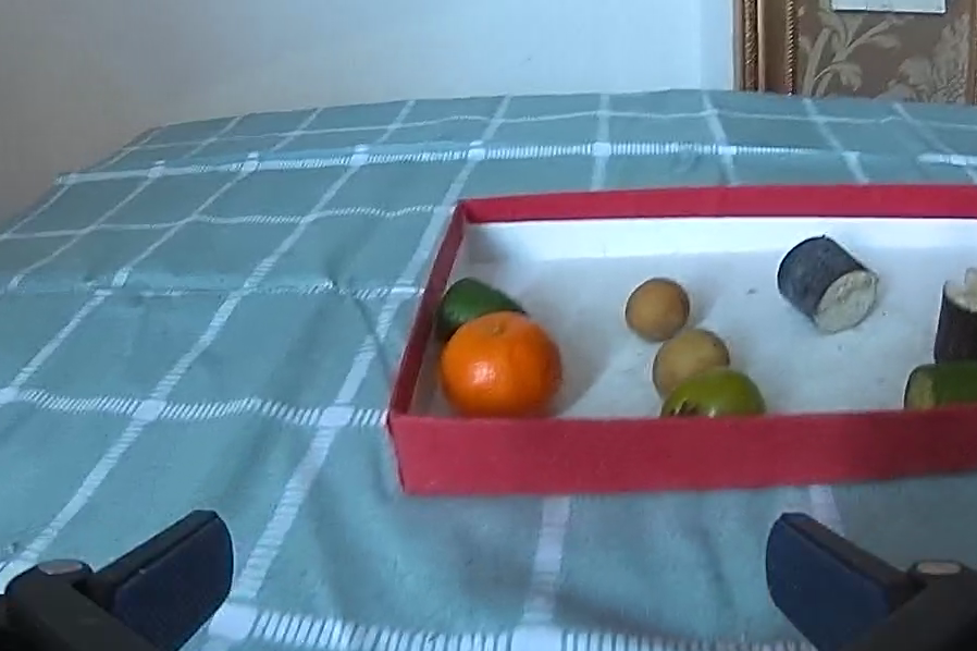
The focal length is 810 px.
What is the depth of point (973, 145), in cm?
54.7
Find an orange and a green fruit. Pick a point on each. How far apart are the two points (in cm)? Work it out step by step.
Orange: at (501, 366), depth ≈ 27.6 cm
Green fruit: at (718, 391), depth ≈ 25.2 cm
Offset across the image ≈ 7.0 cm
Depth offset = 27.6 - 25.2 = 2.4 cm
Distance = √(offset across the image² + depth offset²) = √(7.0² + 2.4²) = 7.4 cm
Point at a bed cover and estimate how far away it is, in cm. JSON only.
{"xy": [186, 332], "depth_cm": 38.2}
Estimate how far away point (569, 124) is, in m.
0.630
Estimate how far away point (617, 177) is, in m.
0.525
